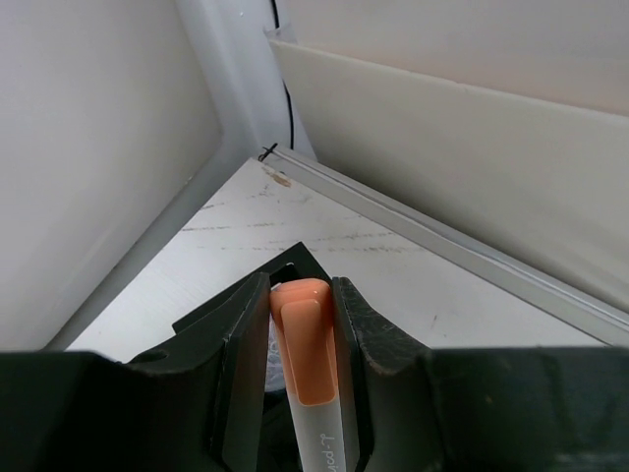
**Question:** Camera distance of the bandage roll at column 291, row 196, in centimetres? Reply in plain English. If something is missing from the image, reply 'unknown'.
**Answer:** unknown

**Question:** Find the orange highlighter and give the pixel. If something is missing from the image, reply 'unknown'.
**Answer:** column 307, row 344

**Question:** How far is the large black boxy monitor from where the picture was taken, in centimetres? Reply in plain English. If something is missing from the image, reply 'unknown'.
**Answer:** unknown

**Question:** The spot at column 28, row 148 or the metal rail at column 462, row 251: which one is farther away from the camera? Reply in plain English. If something is missing from the image, reply 'unknown'.
**Answer:** The metal rail at column 462, row 251.

